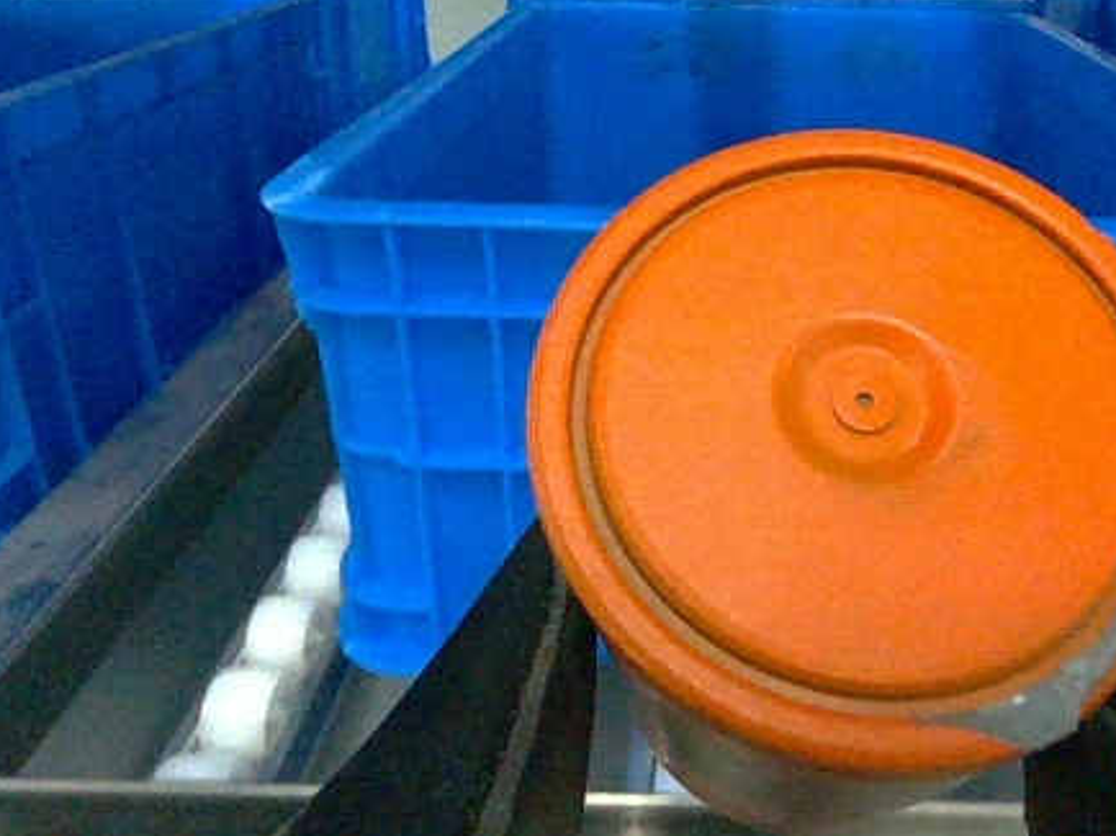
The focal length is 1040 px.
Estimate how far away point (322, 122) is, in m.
0.799
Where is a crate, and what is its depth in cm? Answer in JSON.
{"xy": [438, 225], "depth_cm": 26.7}
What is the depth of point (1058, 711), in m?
0.062
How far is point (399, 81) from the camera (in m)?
1.005
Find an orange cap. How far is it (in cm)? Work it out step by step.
Pixel: (849, 379)
Opposite edges: (712, 721), (982, 160)
Apparent size = √((982 − 712)² + (721 − 160)²) = 623 px
Real size ≈ 4.0 cm
Distance = focal length × real size / apparent size = 1040 × 4.0 / 623 = 6.7 cm
